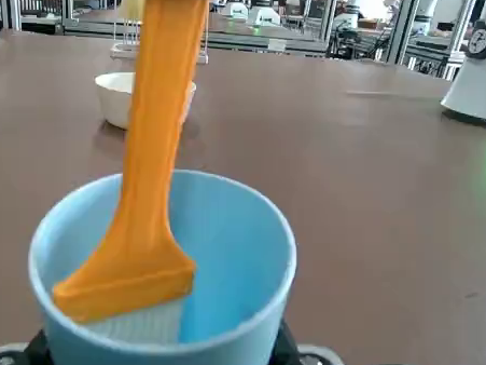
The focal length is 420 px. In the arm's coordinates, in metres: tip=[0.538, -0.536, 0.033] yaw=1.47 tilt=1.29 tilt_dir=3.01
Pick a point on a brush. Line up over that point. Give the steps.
Brush: at (150, 186)
Spot straight below the gripper: (171, 315)
Error right in the picture ≈ -0.006 m
Error up in the picture ≈ -0.034 m (measured parallel to the ground, though from here the point appears above the landing spot)
Picture right, in the arm's axes = (cos(yaw), sin(yaw)) = (cos(1.47), sin(1.47)) = (0.101, 0.995)
Picture up, in the arm's axes = (-sin(yaw), cos(yaw)) = (-0.995, 0.101)
Move = error right · picture right + error up · picture up = -0.006 · (0.101, 0.995) + (-0.034) · (-0.995, 0.101) = (0.033, -0.009) m
Target = tip + move = (0.538, -0.536) + (0.033, -0.009) = (0.571, -0.545) m
Distance to move = √(0.033² + (-0.009)²) = 0.034 m
Lined up already (within 0.02 m)? 0.034 ≥ 0.02, so no
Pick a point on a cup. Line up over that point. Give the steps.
Cup: at (219, 276)
Spot straight below the gripper: (171, 315)
Error right in the picture ≈ 0.016 m
Error up in the picture ≈ -0.006 m (measured parallel to the ground, though from here the point appears above the landing spot)
Picture right, in the arm's axes = (cos(yaw), sin(yaw)) = (cos(1.47), sin(1.47)) = (0.101, 0.995)
Picture up, in the arm's axes = (-sin(yaw), cos(yaw)) = (-0.995, 0.101)
Move = error right · picture right + error up · picture up = 0.016 · (0.101, 0.995) + (-0.006) · (-0.995, 0.101) = (0.008, 0.015) m
Target = tip + move = (0.538, -0.536) + (0.008, 0.015) = (0.546, -0.521) m
Distance to move = √(0.008² + 0.015²) = 0.017 m
Lined up already (within 0.02 m)? 0.017 < 0.02, so yes
